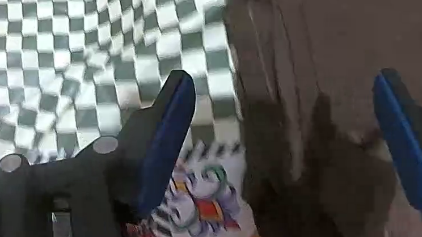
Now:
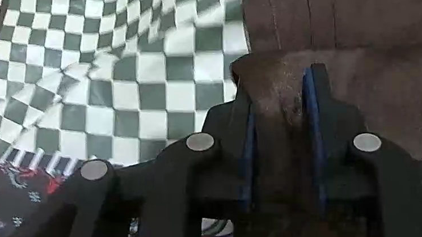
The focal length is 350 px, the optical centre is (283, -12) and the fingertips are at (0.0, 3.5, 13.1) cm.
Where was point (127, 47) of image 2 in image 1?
[113, 44]
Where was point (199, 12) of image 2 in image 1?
[180, 16]
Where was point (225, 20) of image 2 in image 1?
[204, 24]
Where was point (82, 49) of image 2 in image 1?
[71, 48]
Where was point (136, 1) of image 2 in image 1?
[116, 1]
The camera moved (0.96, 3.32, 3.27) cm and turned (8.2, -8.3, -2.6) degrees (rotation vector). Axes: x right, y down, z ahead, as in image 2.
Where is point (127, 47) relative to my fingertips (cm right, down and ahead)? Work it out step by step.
Same point in image 1: (113, 44)
Lens distortion: significant, but it mostly cancels in the depth
Without the rotation = (113, 44) rotated by (-8.2, 8.3, 2.6) degrees = (164, 86)
Shift in y = 86 - 47 = 39 px
Pixels from centre = 86 - (-12) = 98 px
Depth = (focal length * move down - pixels from centre * move ahead) / shift = (350 * 3.32 - 98 * 3.27) / 39 = (1162 - 320.46) / 39 = 841.54 / 39 = 21.6 cm
Right of the camera ~ -10.5 cm
Down from the camera ~ 4.0 cm
Offset = (right, down, depth) - fingertips = (-10.5, 4.0, 21.6) - (0.0, 3.5, 13.1) = (-10.5, 0.5, 8.5) cm
Is that point where the fingertips would close? no
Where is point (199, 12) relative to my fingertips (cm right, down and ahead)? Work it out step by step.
Same point in image 1: (180, 16)
Lens distortion: small
Without the rotation = (180, 16) rotated by (-8.2, 8.3, 2.6) degrees = (229, 62)
Shift in y = 62 - 12 = 50 px
Pixels from centre = 62 - (-12) = 74 px
Depth = (focal length * move down - pixels from centre * move ahead) / shift = (350 * 3.32 - 74 * 3.27) / 50 = (1162 - 241.98) / 50 = 920.02 / 50 = 18.4 cm
Right of the camera = (x - centre x) * depth / focal length = (199 - 283) * 18.4 / 350 = -4.4 cm
Down from the camera = (y - centre y) * depth / focal length = (12 - (-12)) * 18.4 / 350 = 1.3 cm
Offset = (right, down, depth) - fingertips = (-4.4, 1.3, 18.4) - (0.0, 3.5, 13.1) = (-4.4, -2.2, 5.3) cm
Is that point where the fingertips would close? no
